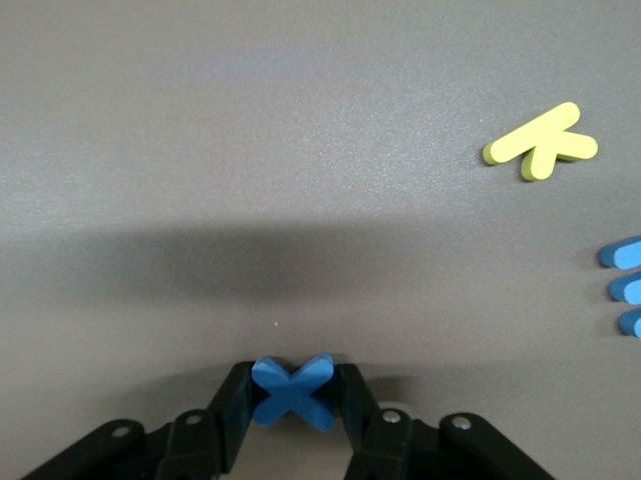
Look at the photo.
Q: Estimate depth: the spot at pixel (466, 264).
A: 144 mm
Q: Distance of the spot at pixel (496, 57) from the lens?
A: 136 mm
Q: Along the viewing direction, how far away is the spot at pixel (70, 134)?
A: 143 mm
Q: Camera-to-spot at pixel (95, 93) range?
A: 142 mm
